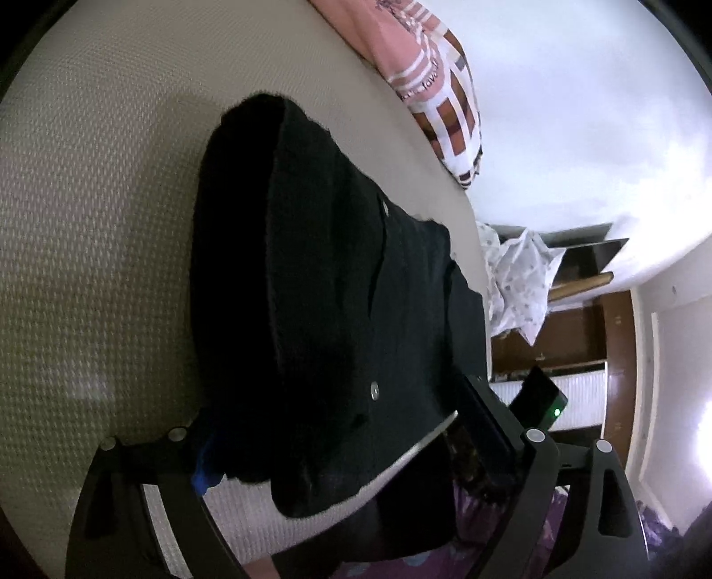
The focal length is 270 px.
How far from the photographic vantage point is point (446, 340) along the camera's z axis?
1.067ft

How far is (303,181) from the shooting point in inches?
3.47

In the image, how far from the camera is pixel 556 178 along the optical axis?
2.509ft

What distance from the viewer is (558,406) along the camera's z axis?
9.86 inches

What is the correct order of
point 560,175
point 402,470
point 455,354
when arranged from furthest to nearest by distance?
point 560,175
point 455,354
point 402,470

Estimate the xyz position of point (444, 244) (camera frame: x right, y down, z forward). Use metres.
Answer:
(0.111, -0.070, 0.330)

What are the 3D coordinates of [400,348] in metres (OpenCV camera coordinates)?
(0.032, 0.035, 0.196)

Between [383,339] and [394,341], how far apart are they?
0.019 metres

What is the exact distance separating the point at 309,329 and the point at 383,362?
0.088 metres

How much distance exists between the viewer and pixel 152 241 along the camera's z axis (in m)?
0.081

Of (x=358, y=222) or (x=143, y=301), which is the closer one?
(x=143, y=301)

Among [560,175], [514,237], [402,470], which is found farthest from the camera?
[514,237]

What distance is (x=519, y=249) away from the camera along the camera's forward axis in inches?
47.34

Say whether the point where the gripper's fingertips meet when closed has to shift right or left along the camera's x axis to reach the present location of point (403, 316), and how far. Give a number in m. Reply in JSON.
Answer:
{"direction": "right", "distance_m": 0.035}

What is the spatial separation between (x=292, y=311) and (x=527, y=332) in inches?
60.27

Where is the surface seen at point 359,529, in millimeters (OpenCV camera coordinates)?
(2, 176, 156)

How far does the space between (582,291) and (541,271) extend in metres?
1.427

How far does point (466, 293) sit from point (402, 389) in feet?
0.905

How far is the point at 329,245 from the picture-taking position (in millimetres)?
104

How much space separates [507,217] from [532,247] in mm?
273

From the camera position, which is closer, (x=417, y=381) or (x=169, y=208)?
(x=169, y=208)

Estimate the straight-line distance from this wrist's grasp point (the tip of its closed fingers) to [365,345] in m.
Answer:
0.016

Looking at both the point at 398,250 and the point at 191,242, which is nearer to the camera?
the point at 191,242

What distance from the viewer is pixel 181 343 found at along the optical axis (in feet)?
0.291

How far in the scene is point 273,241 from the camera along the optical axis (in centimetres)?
7.8

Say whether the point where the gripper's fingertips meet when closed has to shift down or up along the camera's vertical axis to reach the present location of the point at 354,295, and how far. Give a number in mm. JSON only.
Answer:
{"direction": "up", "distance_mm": 37}

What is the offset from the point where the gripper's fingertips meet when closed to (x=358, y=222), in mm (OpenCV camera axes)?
(1, -74, 2)
